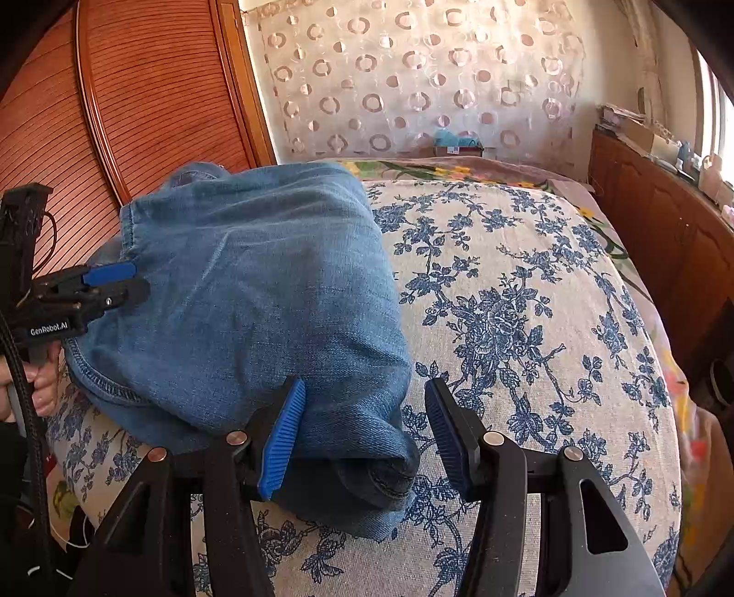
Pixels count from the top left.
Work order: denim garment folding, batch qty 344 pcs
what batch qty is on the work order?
344 pcs

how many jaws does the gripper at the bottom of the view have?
It has two jaws.

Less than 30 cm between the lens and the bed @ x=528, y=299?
Yes

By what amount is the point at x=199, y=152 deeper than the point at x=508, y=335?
66.1 cm

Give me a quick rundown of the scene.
A folded or bunched blue denim garment lies on a surface covered with white fabric in a blue floral print, with black grippers with blue pads around it. Reddish-brown slatted panels are on the left, a circle-patterned sheet hangs at the back, and a wooden cabinet with clutter on top runs along the right by a window.

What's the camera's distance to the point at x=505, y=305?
18.1 cm

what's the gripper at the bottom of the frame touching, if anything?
Looks like the blue denim, at its left jaw

